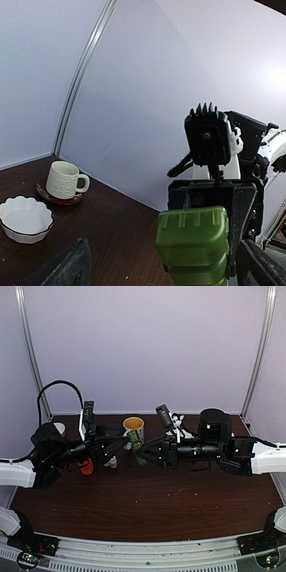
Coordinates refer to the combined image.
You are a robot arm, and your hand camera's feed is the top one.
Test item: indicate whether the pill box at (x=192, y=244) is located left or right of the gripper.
Right.
